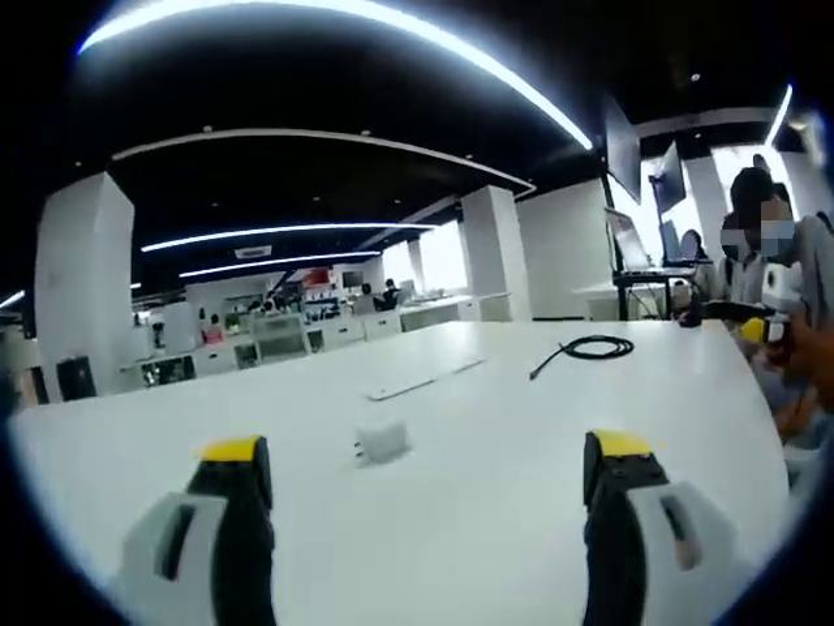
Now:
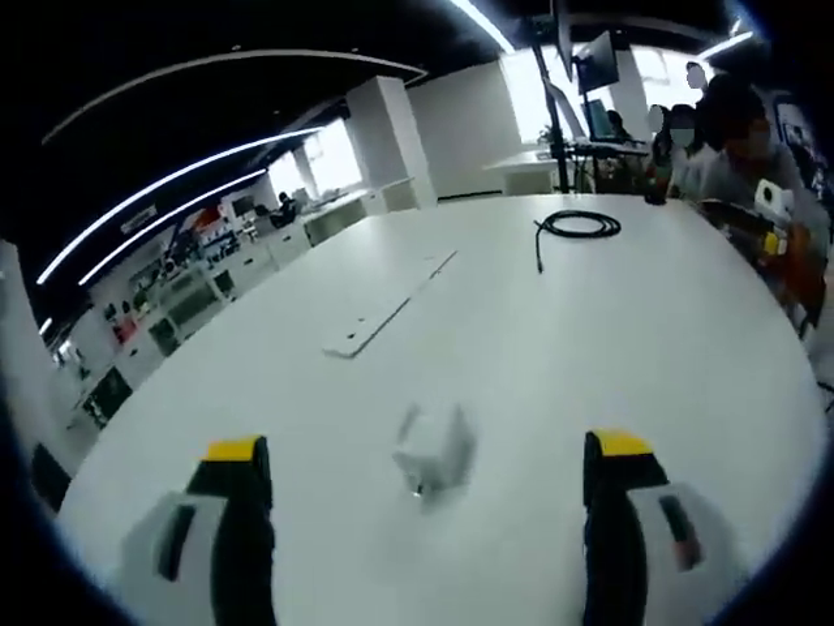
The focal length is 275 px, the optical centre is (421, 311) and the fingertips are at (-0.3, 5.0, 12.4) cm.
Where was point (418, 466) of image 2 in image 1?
[368, 437]
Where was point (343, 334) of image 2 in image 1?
[378, 388]
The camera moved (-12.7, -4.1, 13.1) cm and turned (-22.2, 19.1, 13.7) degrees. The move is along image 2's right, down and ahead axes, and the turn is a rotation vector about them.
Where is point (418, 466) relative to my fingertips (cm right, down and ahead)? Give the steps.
Match in image 1: (368, 437)
Lens distortion: large, but it has little effect on this depth
With the camera's turn undone = (368, 437) rotated by (22.2, -19.1, -13.7) degrees = (295, 349)
Disparity in x = 295 - 418 = -123 px
Pixels from centre = 295 - 421 = -126 px
Depth = (focal length * move right - pixels from centre * move ahead) / disparity = (275 * (-12.7) - (-126) * 13.1) / (-123) = (-3492.5 - (-1650.6)) / (-123) = -1841.9 / (-123) = 15.0 cm
Right of the camera: about -0.2 cm
Down from the camera: about 9.5 cm
Offset = (right, down, depth) - fingertips = (-0.2, 9.5, 15.0) - (-0.3, 5.0, 12.4) = (0.1, 4.5, 2.6) cm
Between the fingers? no
